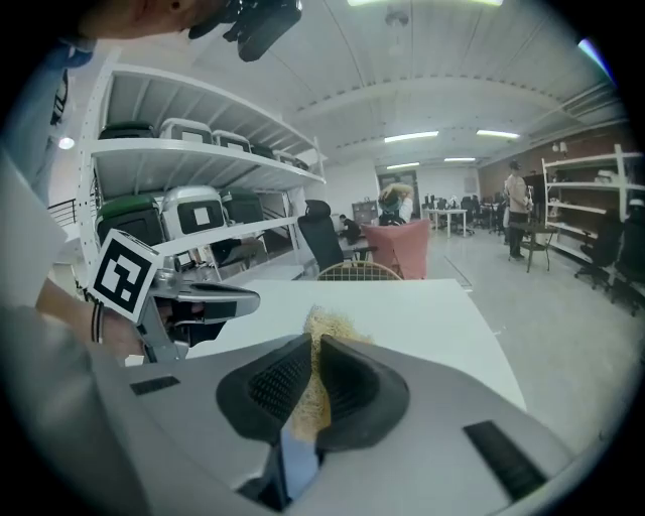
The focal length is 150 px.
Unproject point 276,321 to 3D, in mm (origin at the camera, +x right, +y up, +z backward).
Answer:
(-109, -155, -372)

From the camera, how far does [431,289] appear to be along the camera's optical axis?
34.9 cm

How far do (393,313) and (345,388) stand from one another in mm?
282

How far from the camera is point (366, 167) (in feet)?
14.275

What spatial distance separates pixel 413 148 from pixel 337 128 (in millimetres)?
2853

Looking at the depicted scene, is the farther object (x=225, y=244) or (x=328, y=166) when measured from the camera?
(x=328, y=166)

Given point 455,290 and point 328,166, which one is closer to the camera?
point 455,290

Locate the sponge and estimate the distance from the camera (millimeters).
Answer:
(326, 329), 114 millimeters

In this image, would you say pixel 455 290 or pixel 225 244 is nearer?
pixel 455 290

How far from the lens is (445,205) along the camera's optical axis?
3.742 metres

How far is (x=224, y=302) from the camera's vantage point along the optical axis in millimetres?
154

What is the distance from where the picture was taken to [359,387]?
0.214ft

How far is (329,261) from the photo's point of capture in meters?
1.233

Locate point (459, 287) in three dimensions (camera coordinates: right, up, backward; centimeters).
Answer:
(37.5, -6.9, -32.1)

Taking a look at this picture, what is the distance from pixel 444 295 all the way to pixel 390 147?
201.42 inches

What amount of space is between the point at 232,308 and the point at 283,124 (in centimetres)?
150.8

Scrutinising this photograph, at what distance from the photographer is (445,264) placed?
2048mm

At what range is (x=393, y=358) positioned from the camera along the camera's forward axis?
6.9 centimetres
